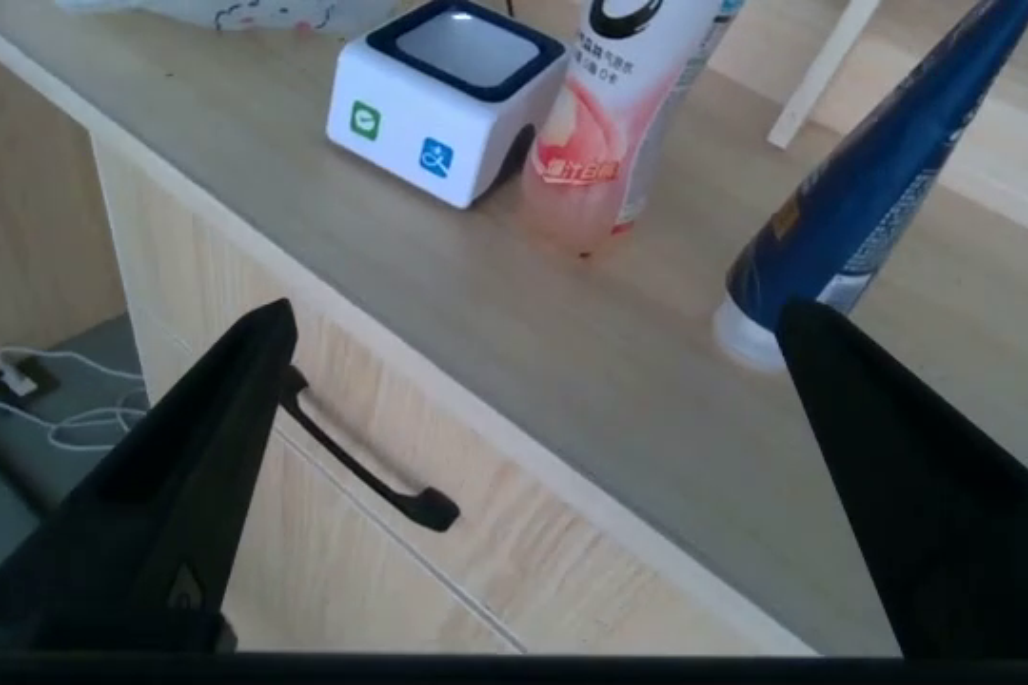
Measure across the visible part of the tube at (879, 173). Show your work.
Physical size ≈ 3.6 cm
Edges: (844, 142), (918, 207)
Size in pixels = sqrt((918 - 844)^2 + (207 - 142)^2) = 98 px
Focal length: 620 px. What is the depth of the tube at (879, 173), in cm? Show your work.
Distance from the camera = focal length * physical size / size in pixels = 620 * 3.6 / 98 = 22.8 cm
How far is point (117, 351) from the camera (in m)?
1.46
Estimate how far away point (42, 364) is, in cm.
136.8
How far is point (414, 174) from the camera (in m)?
0.33
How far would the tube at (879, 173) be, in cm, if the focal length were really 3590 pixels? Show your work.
Distance from the camera = focal length * physical size / size in pixels = 3590 * 3.6 / 98 = 131.9 cm
